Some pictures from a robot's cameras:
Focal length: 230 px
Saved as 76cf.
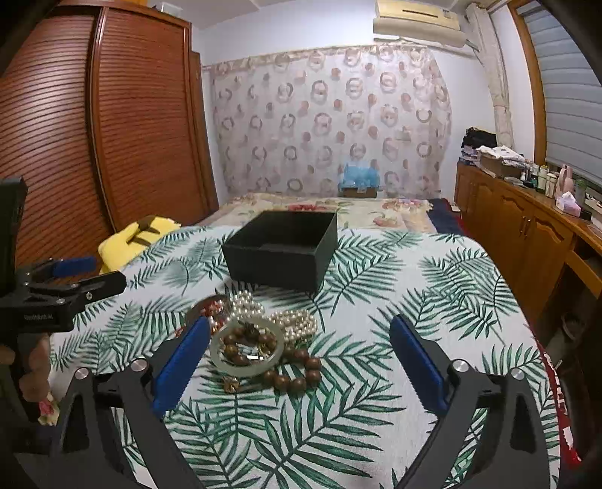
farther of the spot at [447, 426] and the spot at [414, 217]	the spot at [414, 217]
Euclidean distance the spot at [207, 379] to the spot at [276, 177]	2.222 meters
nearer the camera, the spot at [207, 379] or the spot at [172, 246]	the spot at [207, 379]
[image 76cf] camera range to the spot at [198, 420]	0.144 meters
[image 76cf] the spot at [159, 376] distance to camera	0.062 meters
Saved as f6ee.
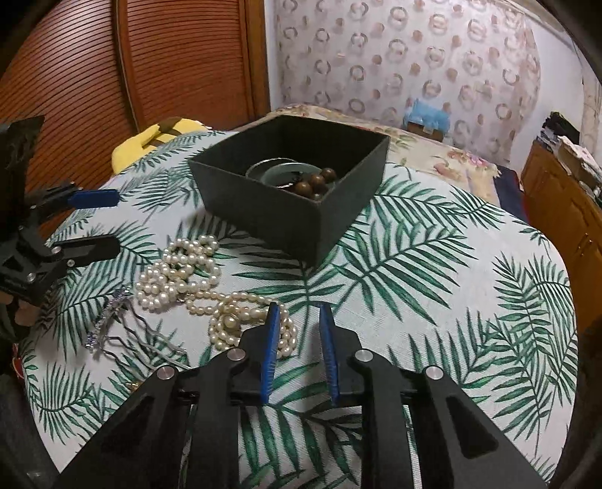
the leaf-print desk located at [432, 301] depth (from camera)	0.136 meters
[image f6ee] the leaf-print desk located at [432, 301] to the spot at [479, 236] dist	0.100 meters
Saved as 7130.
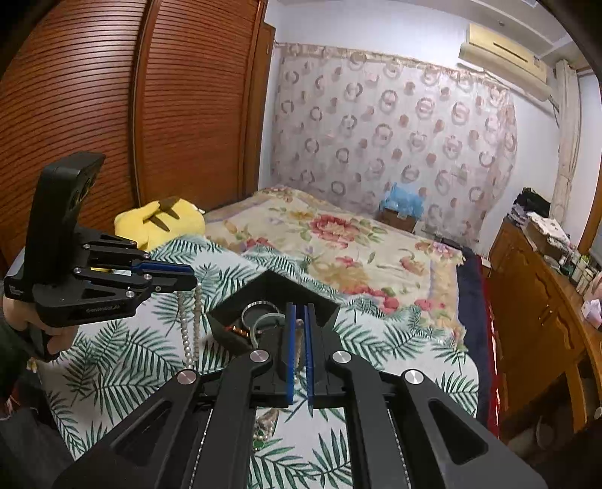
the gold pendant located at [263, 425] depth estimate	0.208 meters
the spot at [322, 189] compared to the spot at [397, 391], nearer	the spot at [397, 391]
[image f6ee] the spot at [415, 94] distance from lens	1.379 meters
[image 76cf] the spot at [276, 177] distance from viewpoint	2.217 meters
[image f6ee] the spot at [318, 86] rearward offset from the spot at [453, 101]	0.476 meters
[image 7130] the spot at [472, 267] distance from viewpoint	1.054 meters
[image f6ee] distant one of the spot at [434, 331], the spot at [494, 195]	the spot at [494, 195]
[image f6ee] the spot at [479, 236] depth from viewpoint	0.172 meters
